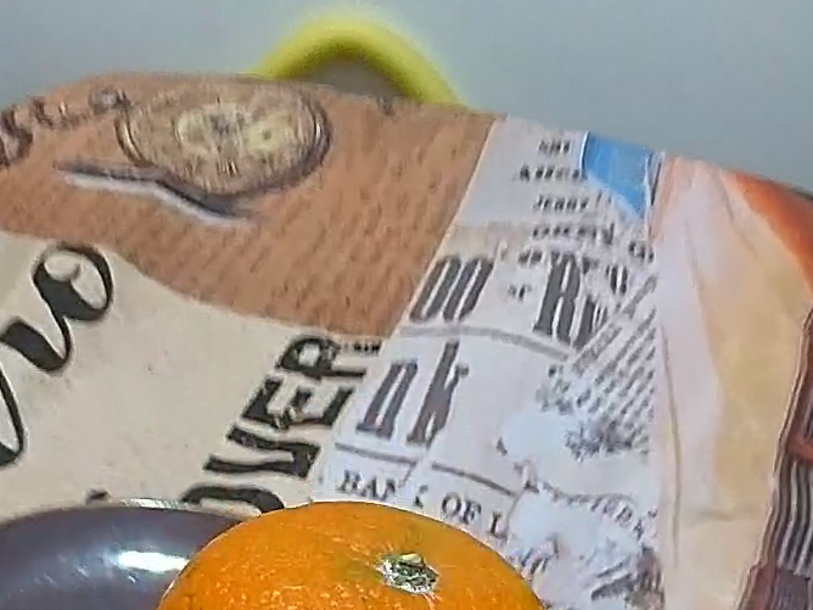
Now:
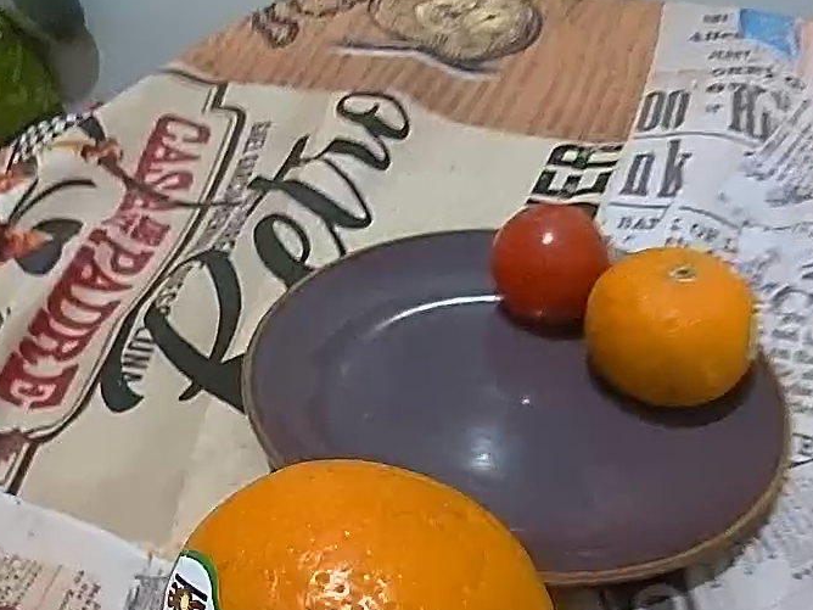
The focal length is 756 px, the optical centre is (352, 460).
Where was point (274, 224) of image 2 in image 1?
out of view
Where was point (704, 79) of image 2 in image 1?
[518, 242]
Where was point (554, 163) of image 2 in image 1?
[284, 367]
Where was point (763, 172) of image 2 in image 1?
[570, 399]
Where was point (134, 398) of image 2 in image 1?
out of view
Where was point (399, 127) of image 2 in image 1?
[98, 303]
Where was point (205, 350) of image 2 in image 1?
out of view
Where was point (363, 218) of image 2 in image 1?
[13, 449]
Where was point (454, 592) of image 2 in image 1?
moved
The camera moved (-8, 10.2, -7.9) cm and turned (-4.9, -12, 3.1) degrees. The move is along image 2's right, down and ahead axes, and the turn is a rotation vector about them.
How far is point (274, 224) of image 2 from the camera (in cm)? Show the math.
Match in image 1: out of view, so can't triangulate
Depth: about 36.3 cm
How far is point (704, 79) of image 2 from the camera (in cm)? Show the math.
Match in image 1: (518, 242)
Lens distortion: too large to triangulate
Depth: about 40.7 cm
